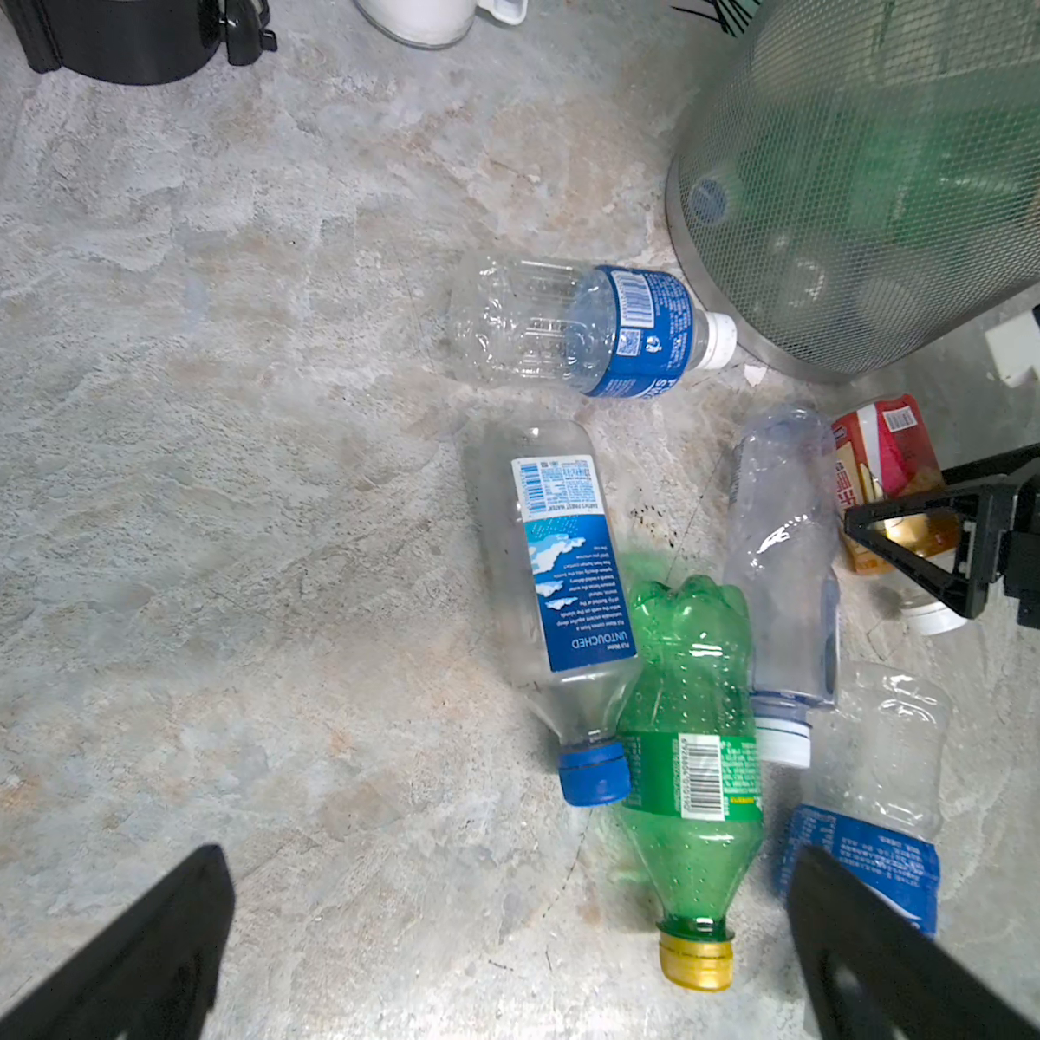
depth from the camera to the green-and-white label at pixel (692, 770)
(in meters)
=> 0.245 meters
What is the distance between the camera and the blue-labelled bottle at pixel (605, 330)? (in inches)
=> 11.5 inches
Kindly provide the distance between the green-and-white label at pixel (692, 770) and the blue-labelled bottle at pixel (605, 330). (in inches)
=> 7.7 inches
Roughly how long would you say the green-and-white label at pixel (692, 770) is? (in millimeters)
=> 54 millimeters
